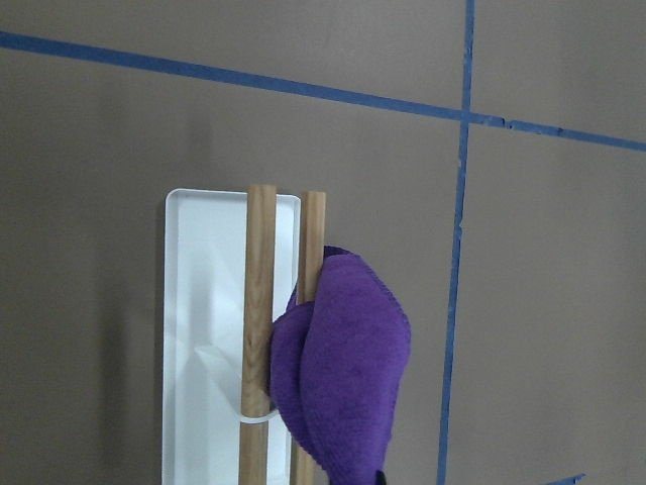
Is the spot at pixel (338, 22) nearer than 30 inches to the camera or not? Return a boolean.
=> true
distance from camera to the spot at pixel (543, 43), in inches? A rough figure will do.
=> 19 inches
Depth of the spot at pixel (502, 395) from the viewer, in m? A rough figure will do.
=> 0.50 meters
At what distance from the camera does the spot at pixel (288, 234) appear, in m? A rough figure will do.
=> 0.39 meters
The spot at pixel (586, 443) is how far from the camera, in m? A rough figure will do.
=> 0.57 meters
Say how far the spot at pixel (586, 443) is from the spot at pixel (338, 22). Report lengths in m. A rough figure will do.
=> 0.55 meters
